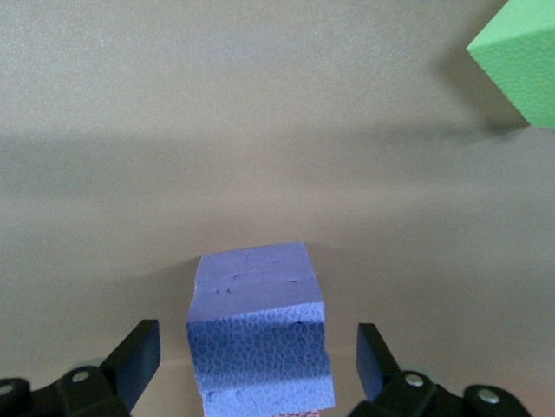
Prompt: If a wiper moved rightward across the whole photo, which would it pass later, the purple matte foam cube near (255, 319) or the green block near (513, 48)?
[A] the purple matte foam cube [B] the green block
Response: [B]

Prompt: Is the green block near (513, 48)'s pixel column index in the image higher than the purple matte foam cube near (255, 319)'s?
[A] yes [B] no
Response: [A]

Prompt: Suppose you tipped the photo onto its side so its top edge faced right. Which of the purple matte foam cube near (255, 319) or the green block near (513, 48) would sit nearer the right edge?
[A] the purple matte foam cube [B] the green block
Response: [B]

